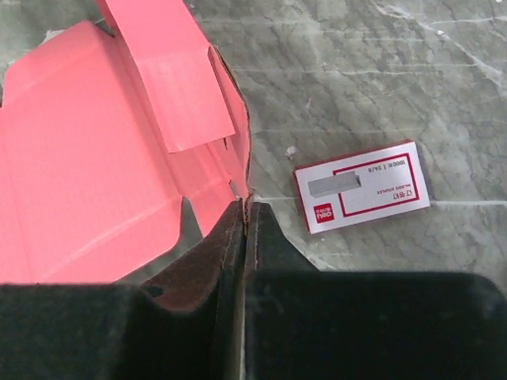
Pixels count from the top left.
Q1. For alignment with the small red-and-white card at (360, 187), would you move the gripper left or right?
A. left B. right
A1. B

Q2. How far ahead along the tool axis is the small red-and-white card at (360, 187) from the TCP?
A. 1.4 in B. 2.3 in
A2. B

